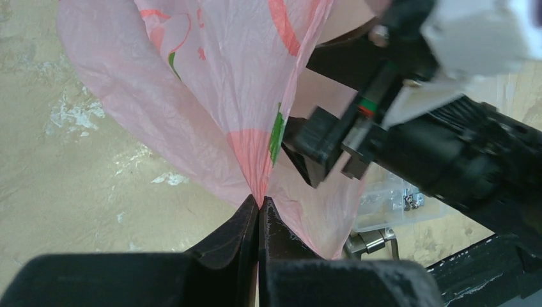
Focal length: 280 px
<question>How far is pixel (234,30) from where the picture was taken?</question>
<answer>around 12.5 centimeters</answer>
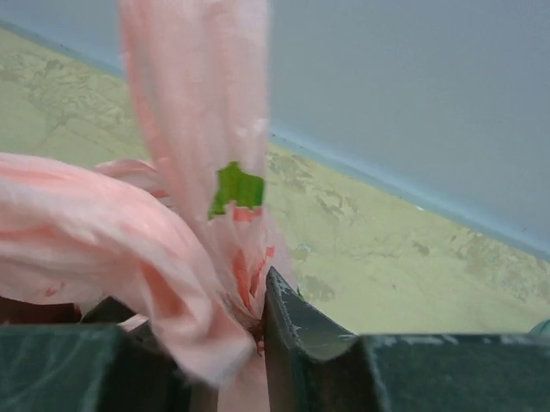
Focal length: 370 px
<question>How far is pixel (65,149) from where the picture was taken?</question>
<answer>around 41.8 centimeters</answer>
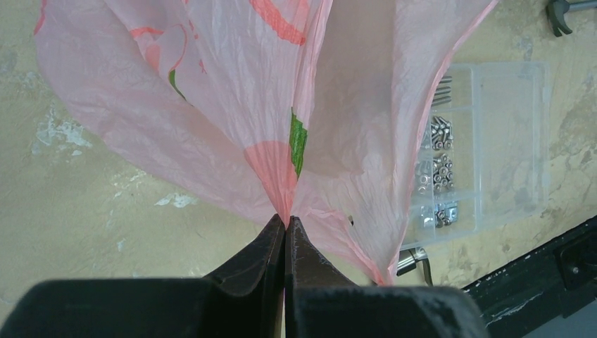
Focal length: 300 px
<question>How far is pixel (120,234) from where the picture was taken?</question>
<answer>around 30.2 centimeters</answer>
